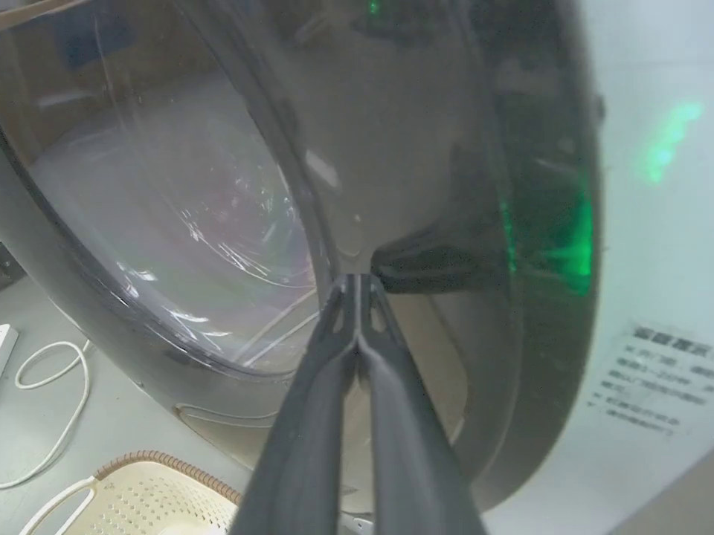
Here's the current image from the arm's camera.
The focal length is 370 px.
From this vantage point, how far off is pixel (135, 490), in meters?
Estimated at 0.445 m.
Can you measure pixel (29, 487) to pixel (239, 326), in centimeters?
Close to 55.2 cm.
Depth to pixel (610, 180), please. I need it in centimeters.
9.4 cm, roughly.
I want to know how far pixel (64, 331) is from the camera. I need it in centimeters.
The camera is 81.3 cm from pixel (64, 331).
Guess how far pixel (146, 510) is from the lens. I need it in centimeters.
Maybe 46.8 cm.
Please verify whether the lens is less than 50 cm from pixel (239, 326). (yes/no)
Yes.
